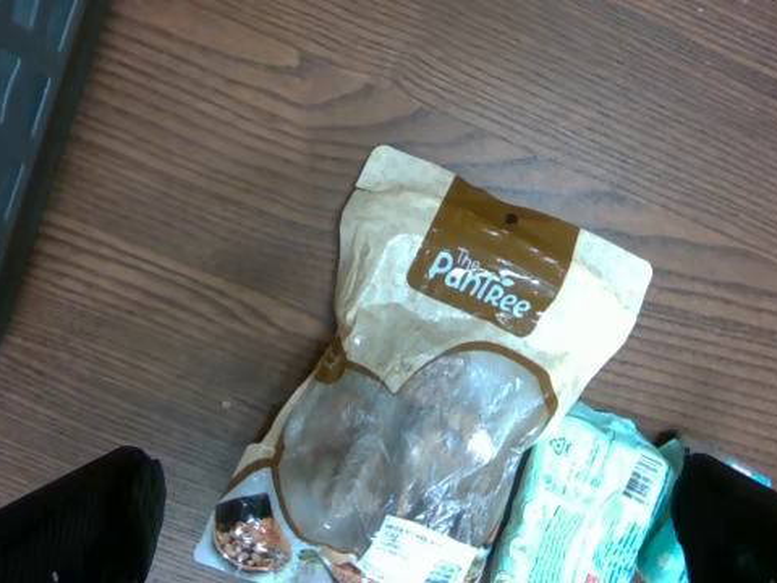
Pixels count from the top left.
[request] How far must the end effector move forward until its tips are level with the teal packet at pixel [588, 502], in mm? A rough figure will do. Tell me briefly.
[reply] About 124mm, forward only.
[request] How far are the pincers' tips from the brown snack pouch at pixel [442, 357], in mm? A rough figure will do. Tell me briefly.
[reply] It's 151mm.
[request] By how much, and which way, is the teal packet at pixel [588, 502] off to the side of the gripper, in mm? A rough figure will do. Tell me briefly.
[reply] My estimate is 92mm right.
